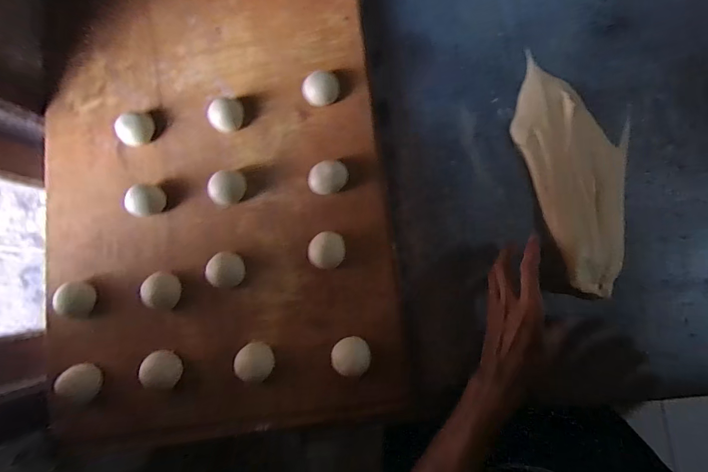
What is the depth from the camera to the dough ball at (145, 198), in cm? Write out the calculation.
Edge pixels: (122, 200), (167, 200)
True span parallel to the image plane ≈ 5.6 cm
Span in pixels = 167 - 122 = 45 px
Focal length ≈ 360 px
Depth = focal length × true span / span in pixels = 360 × 5.6 / 45 = 44.8 cm
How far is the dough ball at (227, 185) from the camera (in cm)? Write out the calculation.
Edge pixels: (207, 188), (247, 188)
True span parallel to the image plane ≈ 5.2 cm
Span in pixels = 247 - 207 = 40 px
Depth = focal length × true span / span in pixels = 360 × 5.2 / 40 = 46.8 cm
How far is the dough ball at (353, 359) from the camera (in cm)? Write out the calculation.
Edge pixels: (350, 336), (350, 377)
True span parallel to the image plane ≈ 4.9 cm
Span in pixels = 377 - 336 = 41 px
Depth = focal length × true span / span in pixels = 360 × 4.9 / 41 = 43.0 cm
